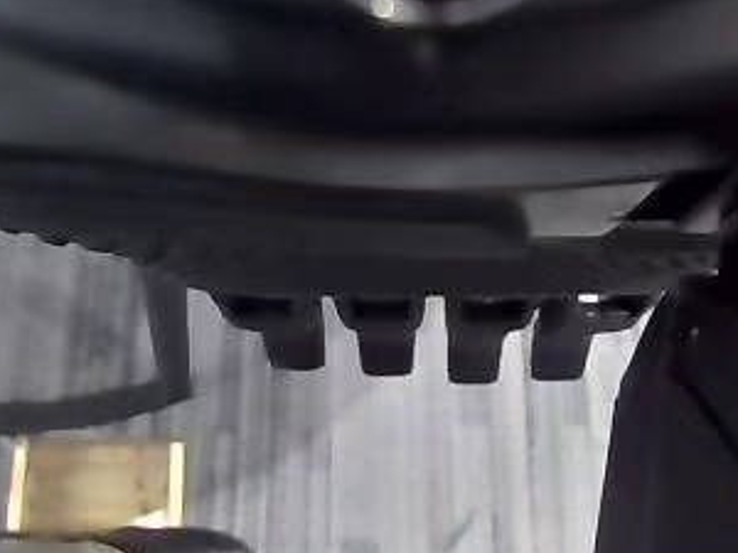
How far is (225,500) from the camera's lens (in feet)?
1.946

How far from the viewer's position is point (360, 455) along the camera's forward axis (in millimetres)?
628

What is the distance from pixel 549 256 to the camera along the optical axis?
0.228 feet

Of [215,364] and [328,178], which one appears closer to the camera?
[328,178]

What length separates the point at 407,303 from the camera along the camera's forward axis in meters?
0.107

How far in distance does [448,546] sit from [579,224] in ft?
1.963

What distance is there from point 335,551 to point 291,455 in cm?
9.1

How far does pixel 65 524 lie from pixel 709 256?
59.9 cm

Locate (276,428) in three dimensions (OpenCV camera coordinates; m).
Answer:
(-0.080, 0.131, 0.625)

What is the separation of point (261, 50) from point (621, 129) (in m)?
0.024

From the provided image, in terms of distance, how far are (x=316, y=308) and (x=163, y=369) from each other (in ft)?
1.785

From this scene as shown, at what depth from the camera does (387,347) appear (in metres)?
0.123

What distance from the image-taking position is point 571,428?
66.7 centimetres

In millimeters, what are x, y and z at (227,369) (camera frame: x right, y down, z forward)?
(-121, 82, 638)

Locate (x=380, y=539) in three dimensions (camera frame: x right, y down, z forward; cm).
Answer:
(0.8, 22.6, 60.2)

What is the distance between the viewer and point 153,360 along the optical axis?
24.79 inches

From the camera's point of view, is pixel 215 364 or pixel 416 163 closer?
pixel 416 163

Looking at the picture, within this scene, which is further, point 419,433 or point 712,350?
point 419,433

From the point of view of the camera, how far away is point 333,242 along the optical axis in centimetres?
6.8

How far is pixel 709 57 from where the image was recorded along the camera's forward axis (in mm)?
47

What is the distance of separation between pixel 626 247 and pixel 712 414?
0.022m
